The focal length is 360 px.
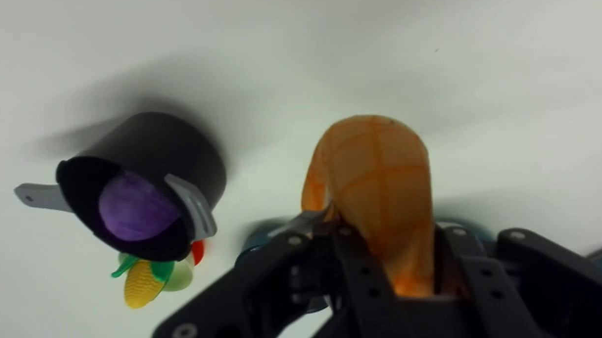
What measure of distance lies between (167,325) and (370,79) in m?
0.241

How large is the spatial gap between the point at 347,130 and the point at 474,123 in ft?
0.596

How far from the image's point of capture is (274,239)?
0.402ft

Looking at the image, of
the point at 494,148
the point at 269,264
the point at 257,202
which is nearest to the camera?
the point at 269,264

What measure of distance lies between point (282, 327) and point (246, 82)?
0.746 feet

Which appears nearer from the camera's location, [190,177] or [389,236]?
[389,236]

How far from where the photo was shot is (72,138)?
0.367 metres

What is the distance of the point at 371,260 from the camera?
10.3 centimetres

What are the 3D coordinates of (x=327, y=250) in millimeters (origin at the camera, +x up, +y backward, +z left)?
(-28, -125, -9)

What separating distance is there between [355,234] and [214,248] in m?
0.332

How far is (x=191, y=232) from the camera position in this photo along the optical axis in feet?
0.928

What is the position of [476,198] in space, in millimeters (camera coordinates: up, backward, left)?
(-27, -331, -162)

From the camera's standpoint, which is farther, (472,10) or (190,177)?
(190,177)

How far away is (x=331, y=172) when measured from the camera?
14.9 centimetres

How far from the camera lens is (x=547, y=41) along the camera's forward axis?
24.8 cm

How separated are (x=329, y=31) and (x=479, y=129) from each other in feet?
0.475

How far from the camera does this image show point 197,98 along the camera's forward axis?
0.318 meters

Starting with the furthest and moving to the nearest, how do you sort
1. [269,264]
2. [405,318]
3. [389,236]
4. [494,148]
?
[494,148], [389,236], [269,264], [405,318]

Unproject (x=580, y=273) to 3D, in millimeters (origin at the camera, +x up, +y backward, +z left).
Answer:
(-30, -101, -79)

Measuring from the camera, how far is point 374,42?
267 millimetres

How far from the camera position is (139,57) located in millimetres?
306

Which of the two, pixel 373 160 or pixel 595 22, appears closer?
pixel 373 160

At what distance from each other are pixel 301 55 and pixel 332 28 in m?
0.031
